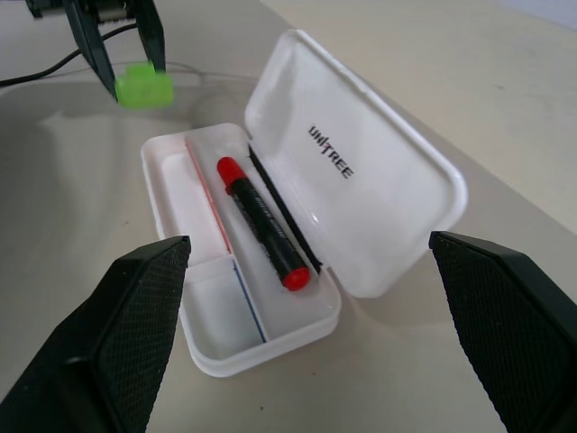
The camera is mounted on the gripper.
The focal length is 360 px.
Looking at the point at (567, 198) and the point at (435, 200), the one further back is the point at (567, 198).
The vector from the point at (169, 87) to the point at (567, 198) has a length of 31.9 cm.
The point at (304, 315) has a depth from the camera of 20.4 cm.
Checking the point at (295, 96) against the point at (169, 87), the farther from the camera turns out to be the point at (295, 96).
Between the point at (222, 225) and the point at (168, 314), the lens is nearest to the point at (168, 314).
